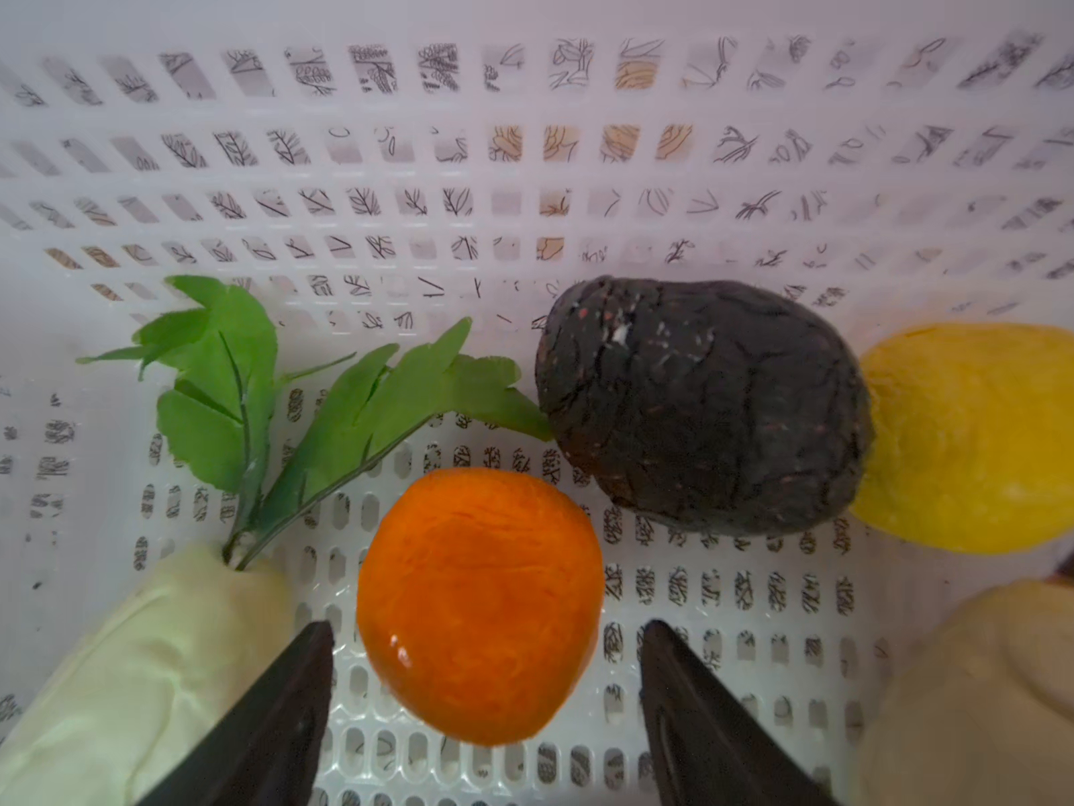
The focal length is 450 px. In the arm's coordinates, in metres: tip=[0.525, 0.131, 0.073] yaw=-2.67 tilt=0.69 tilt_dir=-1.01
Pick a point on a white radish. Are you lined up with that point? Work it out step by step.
White radish: at (141, 670)
Spot straight below the gripper: (482, 645)
Error right in the picture ~ -0.079 m
Error up in the picture ~ -0.007 m
Picture right, in the arm's axes = (cos(yaw), sin(yaw)) = (cos(-2.67), sin(-2.67)) = (-0.891, -0.454)
Picture up, in the arm's axes = (-sin(yaw), cos(yaw)) = (0.454, -0.891)
Move = error right * picture right + error up * picture up = -0.079 * (-0.891, -0.454) + (-0.007) * (0.454, -0.891) = (0.067, 0.042) m
Target = tip + move = (0.525, 0.131) + (0.067, 0.042) = (0.592, 0.173) m
Length of the move = sqrt(0.067**2 + 0.042**2) = 0.079 m
Lined up (within 0.02 m)? 0.079 >= 0.02, so no
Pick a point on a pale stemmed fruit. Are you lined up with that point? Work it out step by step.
Pale stemmed fruit: at (999, 684)
Spot straight below the gripper: (482, 645)
Error right in the picture ~ 0.103 m
Error up in the picture ~ -0.005 m
Picture right, in the arm's axes = (cos(yaw), sin(yaw)) = (cos(-2.67), sin(-2.67)) = (-0.891, -0.454)
Picture up, in the arm's axes = (-sin(yaw), cos(yaw)) = (0.454, -0.891)
Move = error right * picture right + error up * picture up = 0.103 * (-0.891, -0.454) + (-0.005) * (0.454, -0.891) = (-0.094, -0.042) m
Target = tip + move = (0.525, 0.131) + (-0.094, -0.042) = (0.431, 0.089) m
Length of the move = sqrt((-0.094)**2 + (-0.042)**2) = 0.103 m
Lined up (within 0.02 m)? 0.103 >= 0.02, so no
